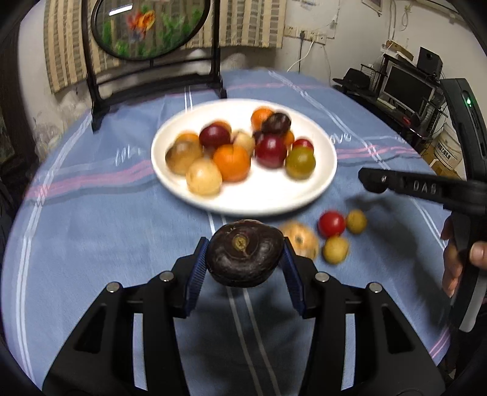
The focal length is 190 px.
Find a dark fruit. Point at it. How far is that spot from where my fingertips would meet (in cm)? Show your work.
Where the fingertips would meet: at (243, 241), depth: about 13.1 cm
Dark fruit: at (244, 250), depth: about 10.1 cm
Forward = object depth - fingertip depth = 10.1 - 13.1 = -3.0 cm
Right of the fingertips: about 0.1 cm
Down from the fingertips: about -0.2 cm
Total distance = sqrt(forward^2 + right^2 + down^2) = sqrt((-3.0)^2 + 0.1^2 + (-0.2)^2) = 3.0 cm
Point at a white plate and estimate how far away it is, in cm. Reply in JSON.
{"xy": [268, 191], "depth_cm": 21.6}
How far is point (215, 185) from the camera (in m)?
0.19
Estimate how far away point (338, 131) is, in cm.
32.8
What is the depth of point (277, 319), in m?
0.13
